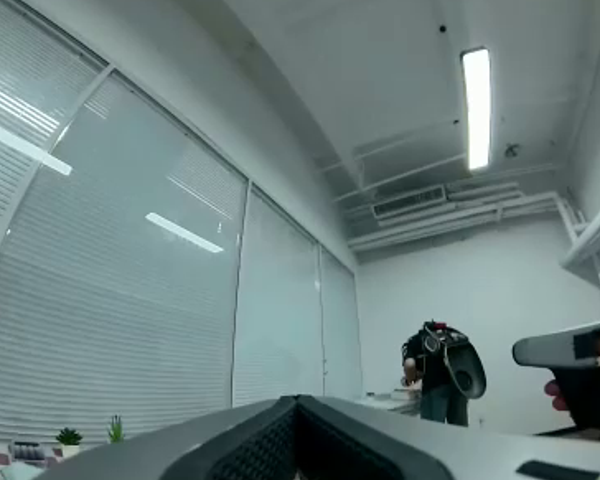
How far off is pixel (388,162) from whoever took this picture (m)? 2.759m
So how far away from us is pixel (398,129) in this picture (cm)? 239.1cm
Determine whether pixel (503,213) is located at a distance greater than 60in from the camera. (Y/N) Y
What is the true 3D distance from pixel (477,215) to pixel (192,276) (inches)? 119.7in
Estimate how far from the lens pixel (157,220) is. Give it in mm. 1021mm
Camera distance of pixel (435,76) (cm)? 188.3cm
